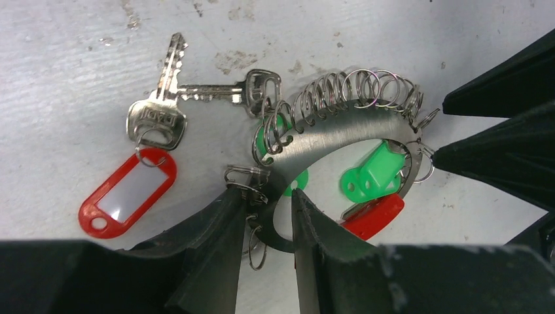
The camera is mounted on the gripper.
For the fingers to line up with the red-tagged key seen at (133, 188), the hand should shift 60 millimeters left.
